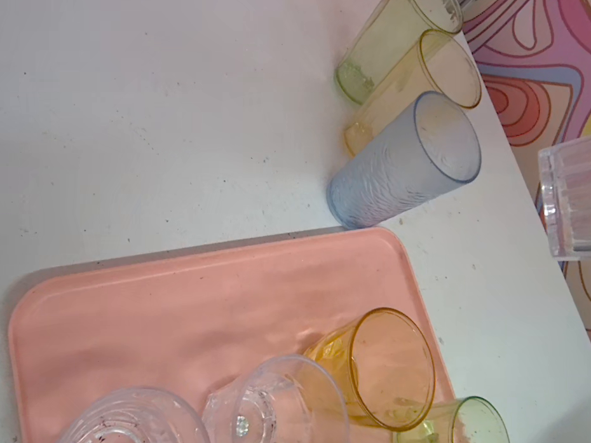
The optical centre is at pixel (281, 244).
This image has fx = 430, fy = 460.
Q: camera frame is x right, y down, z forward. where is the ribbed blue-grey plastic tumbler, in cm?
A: (11.0, -6.4, 34.9)
